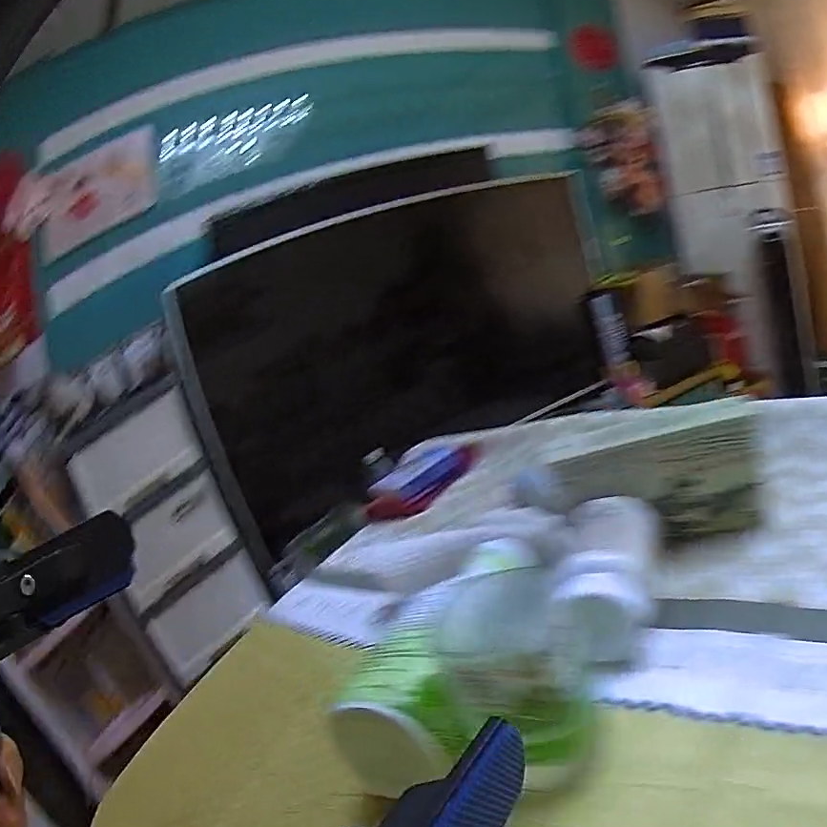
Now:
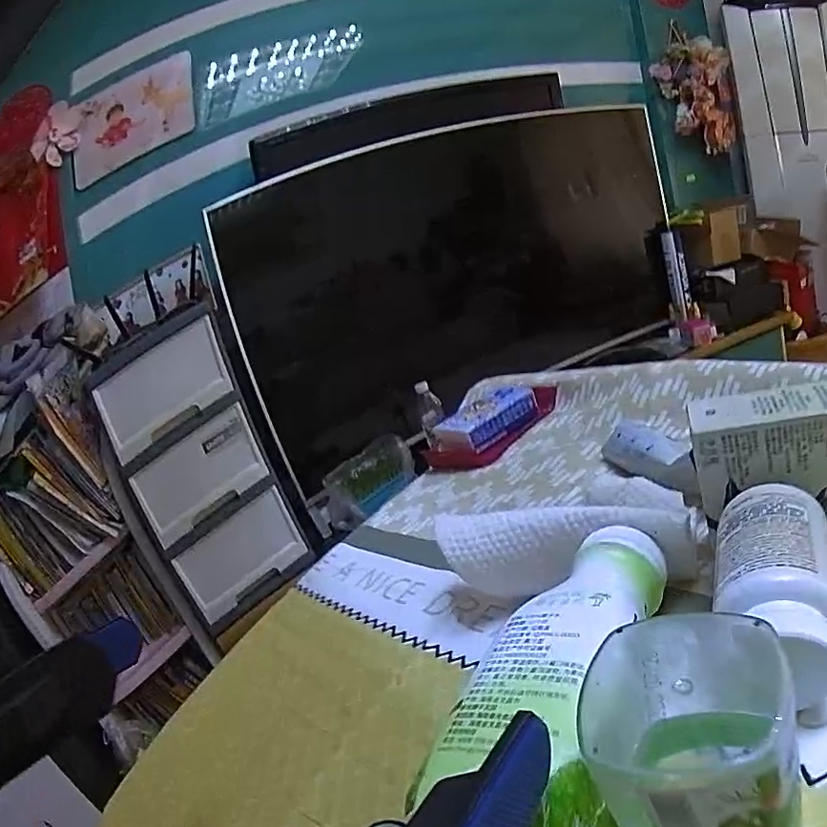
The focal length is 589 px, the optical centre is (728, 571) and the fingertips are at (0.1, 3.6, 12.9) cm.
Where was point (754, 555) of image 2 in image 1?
[581, 545]
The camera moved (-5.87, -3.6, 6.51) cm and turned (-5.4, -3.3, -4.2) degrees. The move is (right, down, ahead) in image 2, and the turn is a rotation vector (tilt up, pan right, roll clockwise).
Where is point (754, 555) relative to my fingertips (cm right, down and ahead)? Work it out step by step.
Same point in image 1: (581, 545)
Lens distortion: small
With the camera's turn undone = (581, 545) rotated by (5.4, 3.3, 4.2) degrees = (620, 480)
Shift in x = 620 - 754 = -134 px
Pixels from centre = 620 - 728 = -108 px
Depth = (focal length * move right - pixels from centre * move ahead) / shift = (589 * (-5.87) - (-108) * 6.51) / (-134) = (-3457.43 - (-703.08)) / (-134) = -2754.35 / (-134) = 20.6 cm
Right of the camera = (x - centre x) * depth / focal length = (754 - 728) * 20.6 / 589 = 0.9 cm
Down from the camera = (y - centre y) * depth / focal length = (555 - 571) * 20.6 / 589 = -0.6 cm
Offset = (right, down, depth) - fingertips = (0.9, -0.6, 20.6) - (0.1, 3.6, 12.9) = (0.8, -4.2, 7.7) cm
Between the fingers? no
